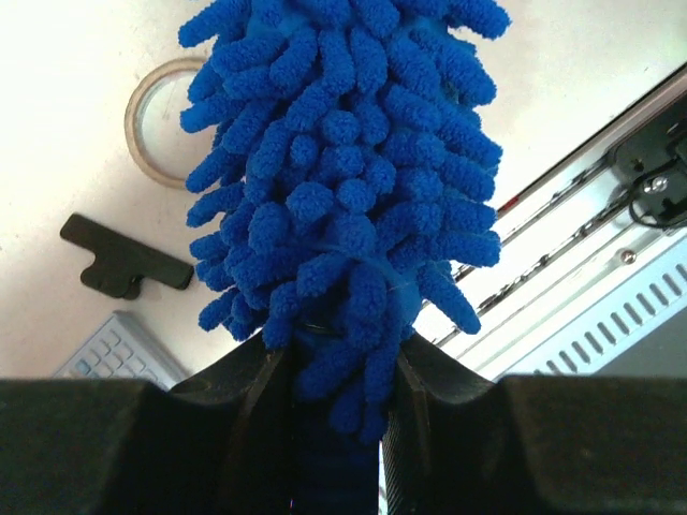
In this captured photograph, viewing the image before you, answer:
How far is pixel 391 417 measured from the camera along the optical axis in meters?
0.098

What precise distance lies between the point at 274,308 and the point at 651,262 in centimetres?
30.0

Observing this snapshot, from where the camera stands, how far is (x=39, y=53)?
31.1cm

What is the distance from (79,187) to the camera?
1.028ft

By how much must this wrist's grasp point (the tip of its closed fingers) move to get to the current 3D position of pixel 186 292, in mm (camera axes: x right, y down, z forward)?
(-115, 8, 163)

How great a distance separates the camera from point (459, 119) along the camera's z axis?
105mm

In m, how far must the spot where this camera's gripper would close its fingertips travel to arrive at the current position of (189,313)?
0.200

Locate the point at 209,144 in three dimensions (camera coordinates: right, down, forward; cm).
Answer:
(-9.7, -8.2, 30.6)

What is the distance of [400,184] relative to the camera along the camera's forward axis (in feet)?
0.329

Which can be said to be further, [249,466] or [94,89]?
[94,89]

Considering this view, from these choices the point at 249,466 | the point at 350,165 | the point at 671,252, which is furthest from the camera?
the point at 671,252

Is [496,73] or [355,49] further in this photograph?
[496,73]

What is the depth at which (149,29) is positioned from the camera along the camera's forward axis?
0.305m

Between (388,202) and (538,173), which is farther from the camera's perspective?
(538,173)

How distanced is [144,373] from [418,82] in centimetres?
28.7

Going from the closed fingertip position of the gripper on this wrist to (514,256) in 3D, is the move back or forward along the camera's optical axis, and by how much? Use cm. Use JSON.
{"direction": "forward", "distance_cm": 15.1}

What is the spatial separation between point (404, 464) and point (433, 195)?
0.058 meters

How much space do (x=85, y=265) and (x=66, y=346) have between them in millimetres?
64

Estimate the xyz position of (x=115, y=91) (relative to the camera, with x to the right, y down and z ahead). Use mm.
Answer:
(-169, -122, 309)

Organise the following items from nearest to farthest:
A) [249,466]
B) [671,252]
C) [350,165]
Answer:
[249,466] → [350,165] → [671,252]

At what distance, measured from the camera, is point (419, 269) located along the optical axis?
0.111m

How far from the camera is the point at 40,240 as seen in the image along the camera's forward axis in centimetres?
31.7

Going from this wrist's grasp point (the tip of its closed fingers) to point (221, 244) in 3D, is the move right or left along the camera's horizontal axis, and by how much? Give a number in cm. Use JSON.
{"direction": "left", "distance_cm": 3.2}

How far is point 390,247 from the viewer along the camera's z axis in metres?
0.103

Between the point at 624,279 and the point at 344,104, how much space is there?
28.2 cm

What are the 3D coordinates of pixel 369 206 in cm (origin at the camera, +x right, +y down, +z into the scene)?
(0.6, -1.2, 9.8)

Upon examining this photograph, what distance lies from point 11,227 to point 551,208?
1.317ft
